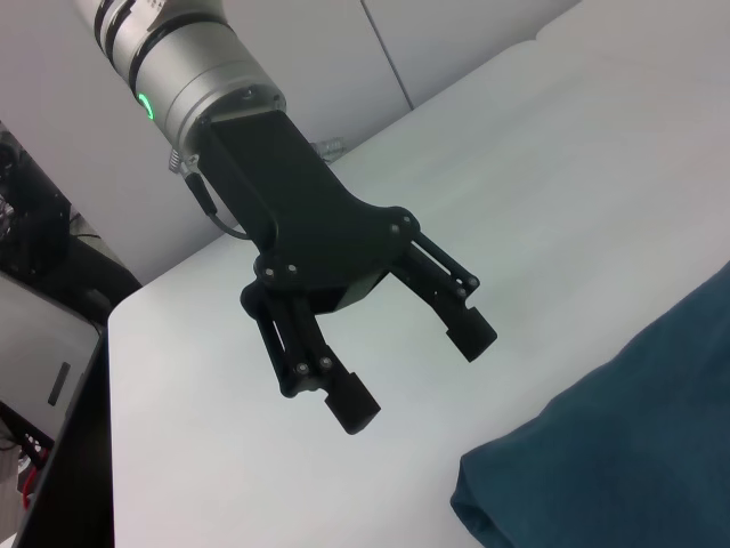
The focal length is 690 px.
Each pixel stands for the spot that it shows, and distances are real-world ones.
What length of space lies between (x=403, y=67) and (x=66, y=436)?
54.9 centimetres

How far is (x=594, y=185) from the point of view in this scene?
54.8 cm

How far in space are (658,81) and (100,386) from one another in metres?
0.61

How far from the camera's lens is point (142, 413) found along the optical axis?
613 mm

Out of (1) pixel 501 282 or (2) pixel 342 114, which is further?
(2) pixel 342 114

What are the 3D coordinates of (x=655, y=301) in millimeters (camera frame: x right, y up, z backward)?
(174, -15, -428)

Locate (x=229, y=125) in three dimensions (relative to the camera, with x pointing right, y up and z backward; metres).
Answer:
(-0.061, 0.066, -0.300)

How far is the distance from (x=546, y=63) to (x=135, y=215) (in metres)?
0.49

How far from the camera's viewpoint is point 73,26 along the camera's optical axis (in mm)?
664

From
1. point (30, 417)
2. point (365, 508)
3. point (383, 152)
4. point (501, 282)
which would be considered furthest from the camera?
point (30, 417)

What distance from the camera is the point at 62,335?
1825mm

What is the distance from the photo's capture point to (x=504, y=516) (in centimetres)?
30.6

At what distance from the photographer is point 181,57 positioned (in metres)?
0.31

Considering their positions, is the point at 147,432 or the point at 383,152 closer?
the point at 147,432

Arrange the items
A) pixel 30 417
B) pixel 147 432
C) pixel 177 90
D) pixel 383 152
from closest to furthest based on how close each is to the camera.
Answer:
pixel 177 90 < pixel 147 432 < pixel 383 152 < pixel 30 417

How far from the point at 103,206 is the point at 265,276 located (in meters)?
0.58

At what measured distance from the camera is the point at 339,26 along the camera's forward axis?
79.2 cm

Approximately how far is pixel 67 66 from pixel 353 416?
571 millimetres

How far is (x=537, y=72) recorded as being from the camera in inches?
29.51

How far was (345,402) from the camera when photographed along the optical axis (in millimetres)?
260

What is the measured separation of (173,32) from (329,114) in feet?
1.73

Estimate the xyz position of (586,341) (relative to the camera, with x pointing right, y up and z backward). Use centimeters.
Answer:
(13.3, -4.0, -43.0)

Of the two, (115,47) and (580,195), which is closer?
(115,47)
